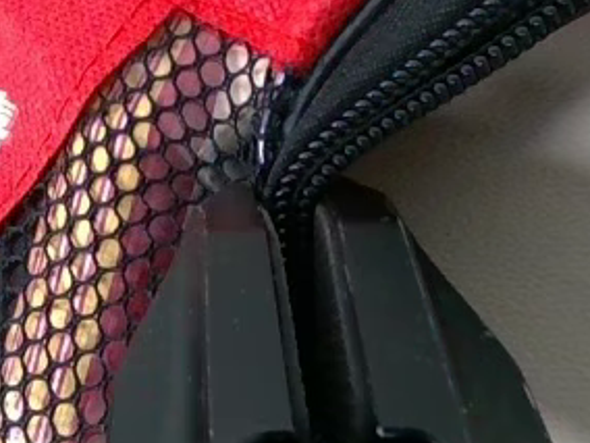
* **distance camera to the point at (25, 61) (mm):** 113
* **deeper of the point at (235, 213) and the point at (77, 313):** point at (77, 313)
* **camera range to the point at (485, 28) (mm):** 77
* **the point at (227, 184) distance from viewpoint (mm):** 92
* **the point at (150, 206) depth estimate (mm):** 99
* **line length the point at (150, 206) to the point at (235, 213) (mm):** 22
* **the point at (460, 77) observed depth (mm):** 81
